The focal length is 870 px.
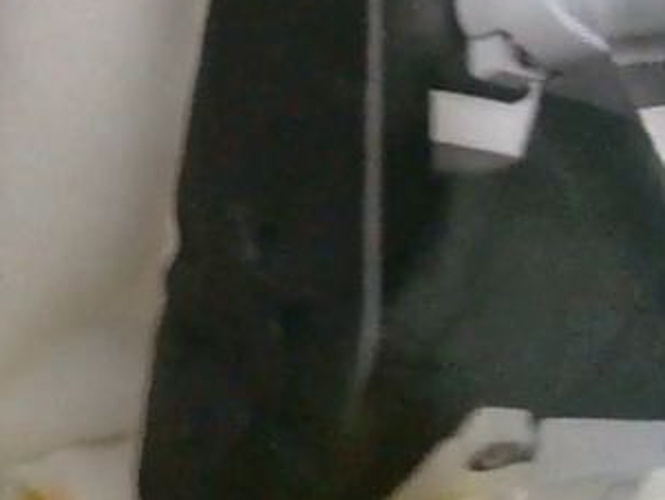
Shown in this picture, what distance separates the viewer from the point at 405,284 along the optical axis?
63mm

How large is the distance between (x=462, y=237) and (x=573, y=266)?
0.012m

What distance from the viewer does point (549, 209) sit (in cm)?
7.3

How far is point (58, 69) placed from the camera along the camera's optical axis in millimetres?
75

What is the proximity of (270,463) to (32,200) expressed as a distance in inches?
1.29

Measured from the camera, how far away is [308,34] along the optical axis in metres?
0.062

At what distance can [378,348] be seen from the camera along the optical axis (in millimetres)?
62

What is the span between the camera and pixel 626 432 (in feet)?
0.256

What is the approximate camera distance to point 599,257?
0.076 metres

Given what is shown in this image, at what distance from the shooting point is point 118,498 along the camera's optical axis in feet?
0.263

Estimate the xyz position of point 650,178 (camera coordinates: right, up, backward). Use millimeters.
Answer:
(28, 7, -82)

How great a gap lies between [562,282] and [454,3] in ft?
0.080

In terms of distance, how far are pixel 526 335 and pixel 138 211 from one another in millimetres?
36

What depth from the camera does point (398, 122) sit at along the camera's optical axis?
0.203 ft

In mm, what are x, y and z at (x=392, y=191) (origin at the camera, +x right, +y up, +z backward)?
(4, 4, -62)

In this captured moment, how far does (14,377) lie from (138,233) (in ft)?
0.059

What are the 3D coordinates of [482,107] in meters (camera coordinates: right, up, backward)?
(0.011, 0.011, -0.068)
